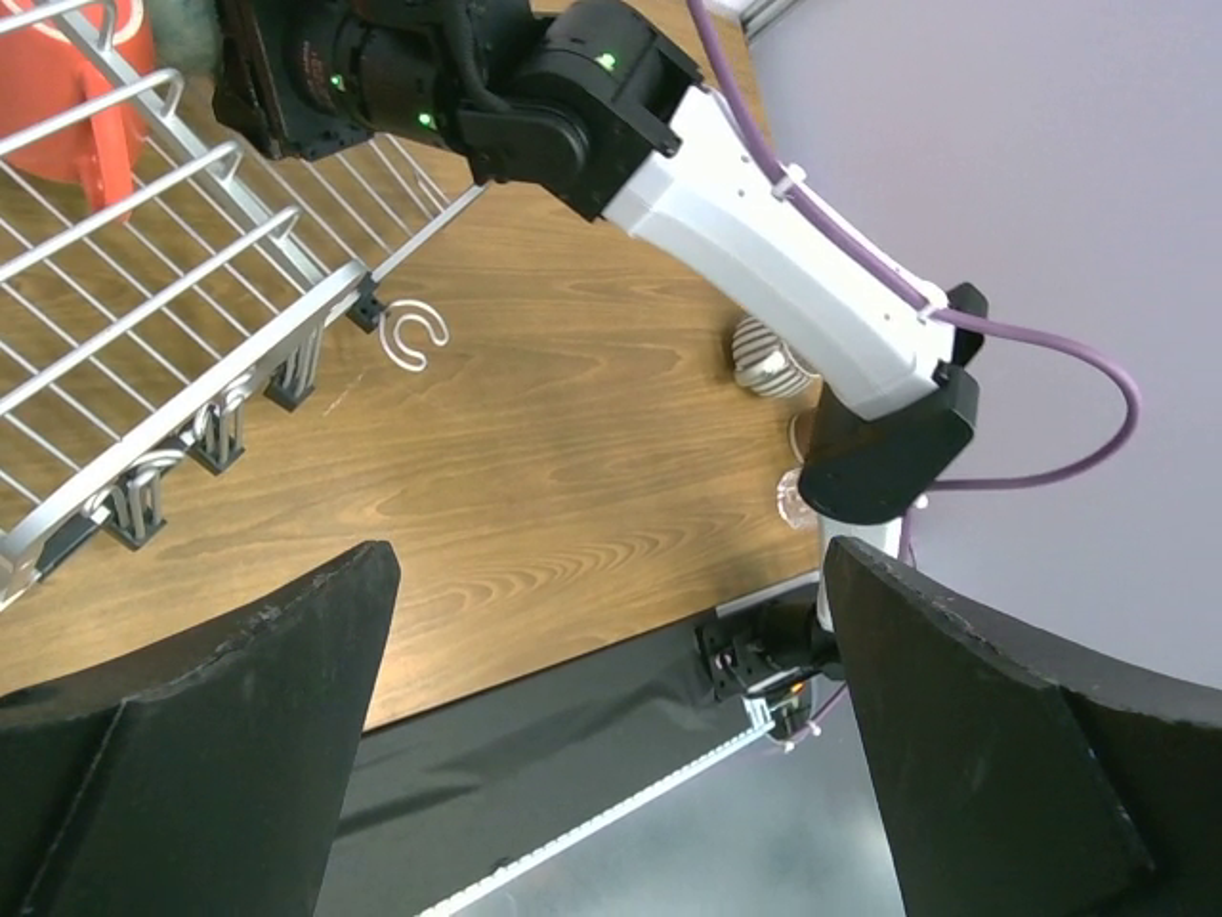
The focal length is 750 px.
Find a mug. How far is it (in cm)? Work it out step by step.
Position in the image: (770, 371)
Edges: (734, 335), (793, 394)
Size in pixels = sqrt((793 - 734)^2 + (394 - 335)^2) = 83 px
Physical size: about 8.8 cm
Depth = focal length * physical size / size in pixels = 750 * 8.8 / 83 = 79.5 cm
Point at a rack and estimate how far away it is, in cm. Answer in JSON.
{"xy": [172, 371], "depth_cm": 42.6}
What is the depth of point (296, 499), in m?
0.49
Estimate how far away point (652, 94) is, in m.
0.33
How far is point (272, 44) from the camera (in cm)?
35.8
